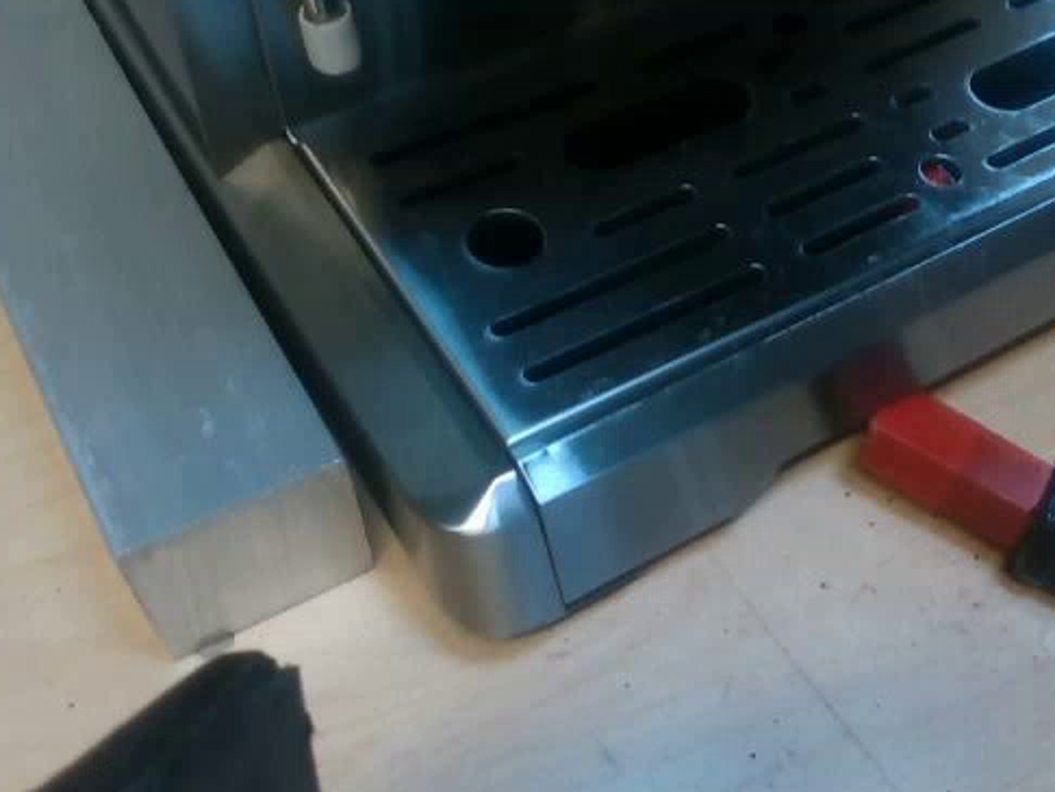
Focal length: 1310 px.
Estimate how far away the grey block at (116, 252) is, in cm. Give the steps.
True span ≈ 5.0 cm
Opposite edges: (7, 312), (198, 208)
Span in pixels = √((198 − 7)² + (312 − 208)²) = 217 px
Distance = focal length × true span / span in pixels = 1310 × 5.0 / 217 = 30.2 cm
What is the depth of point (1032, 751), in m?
0.32
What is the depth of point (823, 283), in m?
0.33
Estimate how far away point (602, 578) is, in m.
0.32
